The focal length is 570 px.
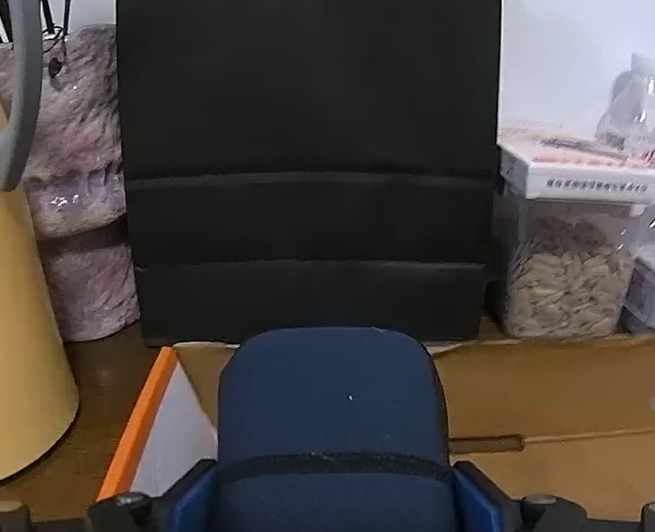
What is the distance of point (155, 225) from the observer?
0.385 metres

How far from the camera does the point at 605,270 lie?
38.5 centimetres

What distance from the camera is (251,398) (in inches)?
5.97

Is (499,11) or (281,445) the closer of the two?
(281,445)

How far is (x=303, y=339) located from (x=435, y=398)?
44 millimetres

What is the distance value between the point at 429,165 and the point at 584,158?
0.102 meters

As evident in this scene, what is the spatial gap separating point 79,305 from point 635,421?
40.3cm

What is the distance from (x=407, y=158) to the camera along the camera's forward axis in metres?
0.363

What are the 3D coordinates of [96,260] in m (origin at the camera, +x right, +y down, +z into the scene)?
(-0.176, -0.007, 0.407)

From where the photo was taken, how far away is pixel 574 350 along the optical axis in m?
0.276

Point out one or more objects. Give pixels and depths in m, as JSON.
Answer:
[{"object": "seed container", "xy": [562, 269], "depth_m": 0.384}, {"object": "black paper bag", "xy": [309, 108], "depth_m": 0.357}, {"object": "dark blue zippered case", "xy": [332, 443], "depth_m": 0.133}, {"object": "open cardboard box", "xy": [578, 390], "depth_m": 0.287}]

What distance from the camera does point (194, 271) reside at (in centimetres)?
39.7

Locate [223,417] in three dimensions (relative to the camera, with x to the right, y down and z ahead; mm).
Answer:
(-29, 42, 151)

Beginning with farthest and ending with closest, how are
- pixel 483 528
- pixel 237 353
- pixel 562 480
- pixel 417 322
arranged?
pixel 417 322
pixel 562 480
pixel 237 353
pixel 483 528

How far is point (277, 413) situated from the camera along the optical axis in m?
0.144

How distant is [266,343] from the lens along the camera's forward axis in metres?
0.174

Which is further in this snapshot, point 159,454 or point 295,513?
point 159,454

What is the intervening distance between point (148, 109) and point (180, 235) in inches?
3.61
